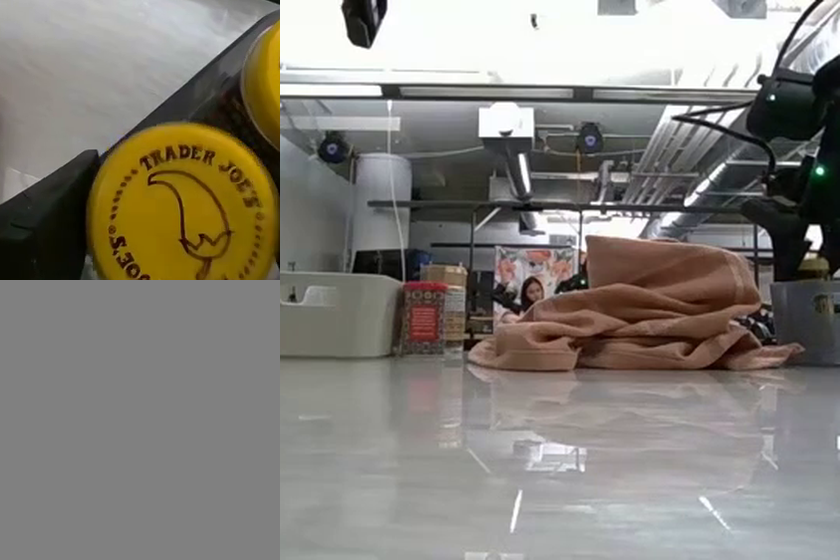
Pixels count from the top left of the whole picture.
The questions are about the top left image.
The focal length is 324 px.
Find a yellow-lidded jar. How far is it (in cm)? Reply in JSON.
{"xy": [182, 208], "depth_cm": 7.3}
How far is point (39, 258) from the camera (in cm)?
6.0
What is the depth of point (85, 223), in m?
0.083
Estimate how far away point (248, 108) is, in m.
0.097
